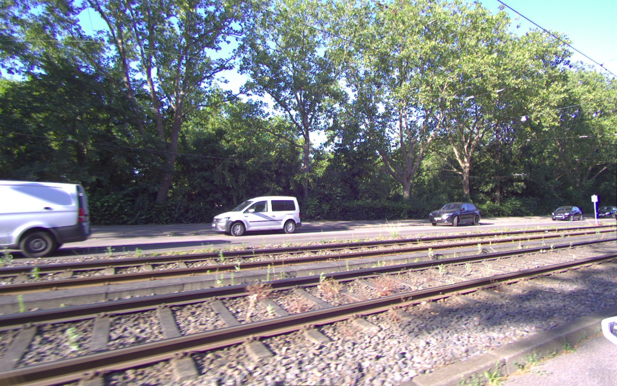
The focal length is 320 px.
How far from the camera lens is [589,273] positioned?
252 inches

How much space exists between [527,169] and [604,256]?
39156 millimetres

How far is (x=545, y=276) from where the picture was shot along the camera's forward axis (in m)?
6.13

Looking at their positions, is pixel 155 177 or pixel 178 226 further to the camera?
pixel 155 177

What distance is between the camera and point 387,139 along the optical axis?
105 feet

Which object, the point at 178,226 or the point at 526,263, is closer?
the point at 526,263

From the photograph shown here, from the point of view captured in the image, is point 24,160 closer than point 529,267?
No

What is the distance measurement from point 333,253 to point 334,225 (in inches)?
469

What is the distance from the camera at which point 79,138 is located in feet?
51.6

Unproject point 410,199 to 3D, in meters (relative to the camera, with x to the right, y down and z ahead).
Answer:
(9.27, 0.35, 29.47)

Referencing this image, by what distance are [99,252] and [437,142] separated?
38.5 m

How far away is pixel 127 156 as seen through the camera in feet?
55.6

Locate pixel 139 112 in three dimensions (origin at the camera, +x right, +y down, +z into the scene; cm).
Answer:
(-924, -431, 1706)

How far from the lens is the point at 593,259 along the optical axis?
796 cm

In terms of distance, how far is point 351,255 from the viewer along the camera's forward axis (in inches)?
309

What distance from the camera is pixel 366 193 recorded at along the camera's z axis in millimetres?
31945

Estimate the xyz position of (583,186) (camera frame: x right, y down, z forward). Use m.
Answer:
(39.92, -1.29, 46.27)

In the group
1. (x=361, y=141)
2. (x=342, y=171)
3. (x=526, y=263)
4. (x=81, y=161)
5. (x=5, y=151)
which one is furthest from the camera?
(x=342, y=171)

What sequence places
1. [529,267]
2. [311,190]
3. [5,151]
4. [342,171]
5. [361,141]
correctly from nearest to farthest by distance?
[529,267]
[5,151]
[311,190]
[361,141]
[342,171]

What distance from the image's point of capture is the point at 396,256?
737 centimetres

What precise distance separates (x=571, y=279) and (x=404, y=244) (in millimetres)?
4678

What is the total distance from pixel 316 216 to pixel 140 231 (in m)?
12.2

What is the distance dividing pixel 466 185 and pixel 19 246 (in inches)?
1487
